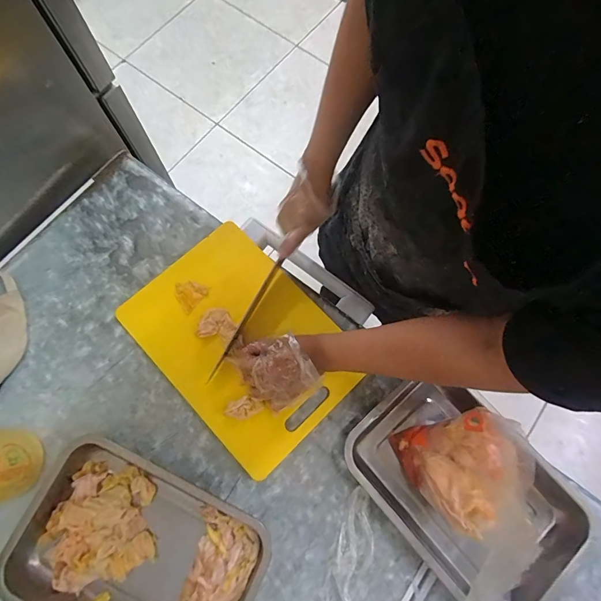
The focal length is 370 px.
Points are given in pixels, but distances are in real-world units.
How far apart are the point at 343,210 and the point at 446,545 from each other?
0.522 meters

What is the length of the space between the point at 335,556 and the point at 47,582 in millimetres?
376

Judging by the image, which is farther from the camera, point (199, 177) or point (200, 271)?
point (199, 177)

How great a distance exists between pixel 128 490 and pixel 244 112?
5.502 ft

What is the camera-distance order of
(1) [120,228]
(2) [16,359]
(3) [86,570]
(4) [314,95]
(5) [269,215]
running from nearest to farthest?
(3) [86,570], (2) [16,359], (1) [120,228], (5) [269,215], (4) [314,95]

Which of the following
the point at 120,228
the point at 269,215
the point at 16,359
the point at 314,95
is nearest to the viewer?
the point at 16,359

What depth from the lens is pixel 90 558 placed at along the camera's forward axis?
472 millimetres

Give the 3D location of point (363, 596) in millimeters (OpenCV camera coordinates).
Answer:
(84, 396, 491)

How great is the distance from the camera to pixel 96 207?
654 millimetres

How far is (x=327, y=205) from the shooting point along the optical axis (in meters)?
0.527

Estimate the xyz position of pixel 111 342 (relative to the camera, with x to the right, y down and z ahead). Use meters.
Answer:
(-0.301, 0.067, 0.585)

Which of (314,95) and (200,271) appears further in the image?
(314,95)

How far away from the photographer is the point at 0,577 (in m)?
0.444

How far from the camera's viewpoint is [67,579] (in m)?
0.473

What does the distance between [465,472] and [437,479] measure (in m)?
0.045

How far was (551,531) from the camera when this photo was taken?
514mm

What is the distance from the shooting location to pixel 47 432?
0.538 m

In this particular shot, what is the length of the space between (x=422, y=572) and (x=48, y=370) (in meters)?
0.618

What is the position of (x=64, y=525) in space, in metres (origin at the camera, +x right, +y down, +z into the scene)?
(-0.308, 0.293, 0.480)

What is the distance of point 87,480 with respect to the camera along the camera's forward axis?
1.658ft

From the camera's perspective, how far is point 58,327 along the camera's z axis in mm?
587

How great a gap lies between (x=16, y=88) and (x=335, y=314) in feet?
2.413

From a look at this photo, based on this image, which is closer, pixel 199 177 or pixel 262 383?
pixel 262 383
